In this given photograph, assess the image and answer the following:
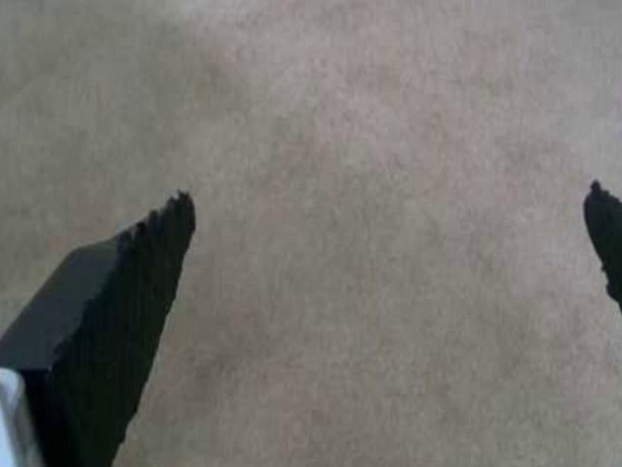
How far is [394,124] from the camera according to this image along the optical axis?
0.720 meters

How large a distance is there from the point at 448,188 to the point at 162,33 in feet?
1.700

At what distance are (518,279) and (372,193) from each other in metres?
0.204

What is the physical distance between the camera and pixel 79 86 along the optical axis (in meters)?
0.745

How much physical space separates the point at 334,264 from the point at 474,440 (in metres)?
0.214

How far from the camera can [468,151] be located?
2.276 feet

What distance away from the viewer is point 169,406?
0.487 metres

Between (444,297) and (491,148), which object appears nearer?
(444,297)

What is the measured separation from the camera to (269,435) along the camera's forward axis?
0.472 m

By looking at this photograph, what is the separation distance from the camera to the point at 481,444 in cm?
46.7

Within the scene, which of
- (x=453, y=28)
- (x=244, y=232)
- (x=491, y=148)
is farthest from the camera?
(x=453, y=28)

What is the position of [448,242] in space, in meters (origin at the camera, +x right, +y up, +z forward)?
(0.176, -0.008, 0.601)

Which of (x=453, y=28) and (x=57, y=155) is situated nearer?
(x=57, y=155)

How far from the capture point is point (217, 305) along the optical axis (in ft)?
1.796

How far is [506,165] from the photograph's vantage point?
682 millimetres

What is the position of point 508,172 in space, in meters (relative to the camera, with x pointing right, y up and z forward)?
(0.287, 0.067, 0.675)

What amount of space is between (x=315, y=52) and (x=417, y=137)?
22.2 cm

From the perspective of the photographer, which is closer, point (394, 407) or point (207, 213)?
point (394, 407)

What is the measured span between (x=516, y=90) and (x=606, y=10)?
364 millimetres

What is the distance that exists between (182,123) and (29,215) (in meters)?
0.208

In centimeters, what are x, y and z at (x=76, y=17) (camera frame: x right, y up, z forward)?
(-39.8, 27.8, 84.8)

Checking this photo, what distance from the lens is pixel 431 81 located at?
0.782 meters

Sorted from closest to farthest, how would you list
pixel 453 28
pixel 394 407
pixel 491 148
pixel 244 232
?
1. pixel 394 407
2. pixel 244 232
3. pixel 491 148
4. pixel 453 28
